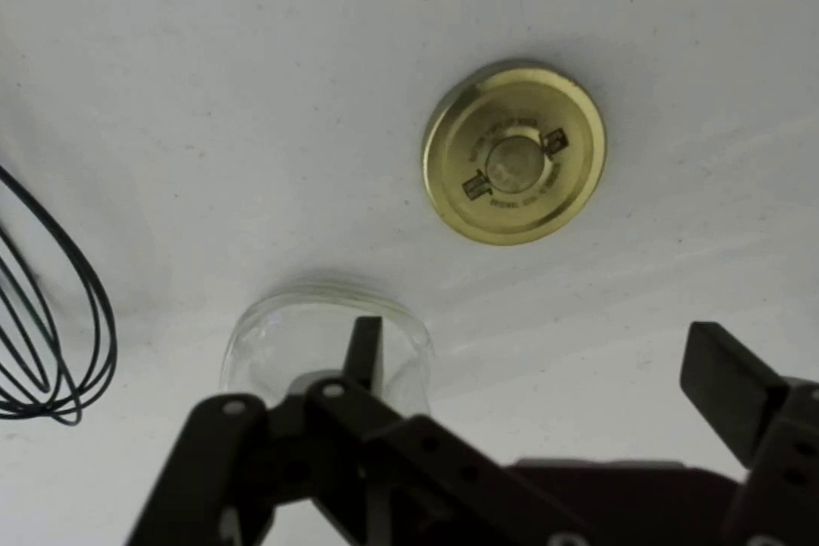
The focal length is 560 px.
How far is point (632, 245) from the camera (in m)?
0.234
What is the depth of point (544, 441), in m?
0.295
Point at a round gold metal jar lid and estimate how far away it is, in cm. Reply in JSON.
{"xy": [516, 135], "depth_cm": 19.5}
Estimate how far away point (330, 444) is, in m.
0.106
